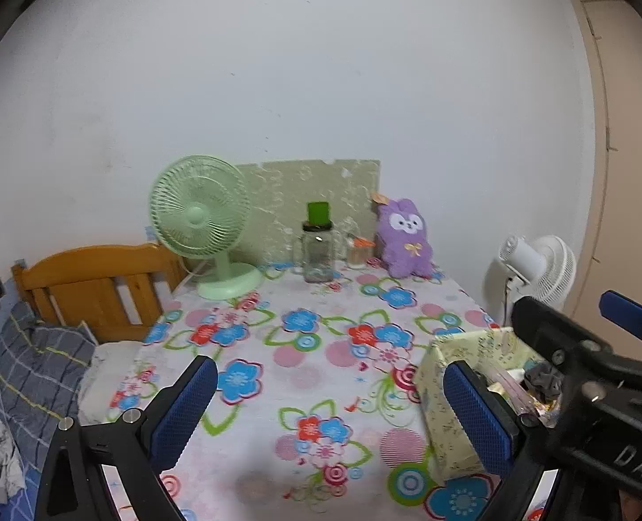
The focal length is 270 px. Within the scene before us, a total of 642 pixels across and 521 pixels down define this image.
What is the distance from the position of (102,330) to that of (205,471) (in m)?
0.863

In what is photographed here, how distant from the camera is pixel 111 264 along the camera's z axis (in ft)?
2.212

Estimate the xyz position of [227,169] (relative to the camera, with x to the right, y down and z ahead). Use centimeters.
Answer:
(-17.5, -17.3, 47.3)

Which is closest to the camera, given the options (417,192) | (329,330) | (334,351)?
(334,351)

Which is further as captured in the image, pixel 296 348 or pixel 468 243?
pixel 468 243

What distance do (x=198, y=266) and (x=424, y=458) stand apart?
0.739 metres

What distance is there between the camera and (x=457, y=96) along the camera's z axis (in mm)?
633

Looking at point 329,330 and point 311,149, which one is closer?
point 329,330

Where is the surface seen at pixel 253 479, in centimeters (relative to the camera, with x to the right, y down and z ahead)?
(-7.8, 24.0, 22.4)

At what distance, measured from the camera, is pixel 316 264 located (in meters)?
0.640

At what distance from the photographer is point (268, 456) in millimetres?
256

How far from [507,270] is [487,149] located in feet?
1.543

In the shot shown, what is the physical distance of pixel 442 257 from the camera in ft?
2.725

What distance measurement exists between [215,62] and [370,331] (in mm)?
760

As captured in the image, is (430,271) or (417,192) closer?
(430,271)

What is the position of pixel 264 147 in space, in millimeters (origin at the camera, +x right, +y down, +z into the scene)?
(-147, -295, 659)

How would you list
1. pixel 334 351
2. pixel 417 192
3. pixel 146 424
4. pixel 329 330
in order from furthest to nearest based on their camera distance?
pixel 417 192 → pixel 329 330 → pixel 334 351 → pixel 146 424

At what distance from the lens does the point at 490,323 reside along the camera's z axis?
0.467 meters

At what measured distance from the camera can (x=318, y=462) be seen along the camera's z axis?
24.8 cm

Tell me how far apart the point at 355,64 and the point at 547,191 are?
0.843 meters

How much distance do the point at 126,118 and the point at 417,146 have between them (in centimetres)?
84.4

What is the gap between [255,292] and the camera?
624mm

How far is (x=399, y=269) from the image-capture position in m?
0.657
